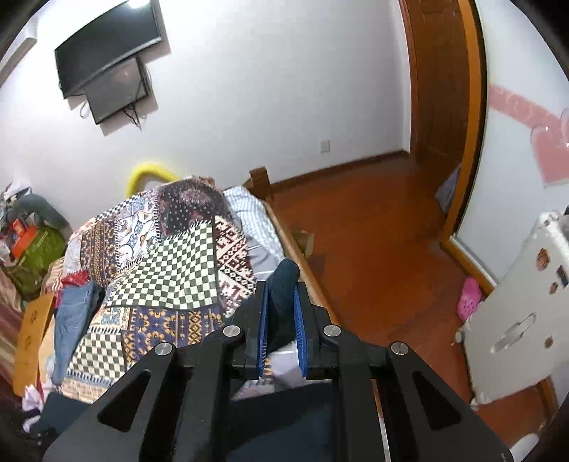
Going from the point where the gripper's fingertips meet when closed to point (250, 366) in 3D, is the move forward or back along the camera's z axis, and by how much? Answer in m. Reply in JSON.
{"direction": "back", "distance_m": 0.065}

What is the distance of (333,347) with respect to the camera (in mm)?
71

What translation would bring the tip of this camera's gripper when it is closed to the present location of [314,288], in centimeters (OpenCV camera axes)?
(8.7, 9.2, 38.9)

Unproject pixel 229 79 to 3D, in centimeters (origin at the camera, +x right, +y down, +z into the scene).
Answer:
(-29.5, -95.3, 107.1)

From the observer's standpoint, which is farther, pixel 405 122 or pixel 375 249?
pixel 405 122

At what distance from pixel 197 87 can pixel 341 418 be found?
4.809 ft

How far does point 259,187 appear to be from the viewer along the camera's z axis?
0.89 m

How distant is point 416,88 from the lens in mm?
1235

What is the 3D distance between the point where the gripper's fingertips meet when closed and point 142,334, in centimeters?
38.7

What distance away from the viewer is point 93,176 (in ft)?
3.65

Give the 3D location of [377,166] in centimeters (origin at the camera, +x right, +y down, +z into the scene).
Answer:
(84.9, -58.3, 167.2)

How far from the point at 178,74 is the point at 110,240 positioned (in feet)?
3.37

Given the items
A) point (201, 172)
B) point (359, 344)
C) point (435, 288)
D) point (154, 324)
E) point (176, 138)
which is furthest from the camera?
point (201, 172)

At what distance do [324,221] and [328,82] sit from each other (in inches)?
39.14

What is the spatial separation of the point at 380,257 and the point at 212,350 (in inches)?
43.92

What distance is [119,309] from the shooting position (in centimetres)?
37.2

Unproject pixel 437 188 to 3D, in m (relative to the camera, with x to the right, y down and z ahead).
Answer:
(1.210, -0.351, 1.311)

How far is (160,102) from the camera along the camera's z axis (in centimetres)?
102.2

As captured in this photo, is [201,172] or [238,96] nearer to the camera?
[238,96]

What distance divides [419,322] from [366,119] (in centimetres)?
152.6

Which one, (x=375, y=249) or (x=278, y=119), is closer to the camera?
(x=375, y=249)

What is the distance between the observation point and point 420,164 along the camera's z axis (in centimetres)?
158.2

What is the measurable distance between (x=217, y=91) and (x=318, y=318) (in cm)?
142.2

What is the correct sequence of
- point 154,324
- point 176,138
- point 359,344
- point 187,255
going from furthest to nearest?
point 176,138
point 187,255
point 154,324
point 359,344

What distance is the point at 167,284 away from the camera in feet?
1.49

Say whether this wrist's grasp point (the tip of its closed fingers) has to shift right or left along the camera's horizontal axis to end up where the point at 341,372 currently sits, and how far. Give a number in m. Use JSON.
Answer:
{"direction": "right", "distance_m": 0.019}

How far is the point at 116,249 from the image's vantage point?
1.992 feet
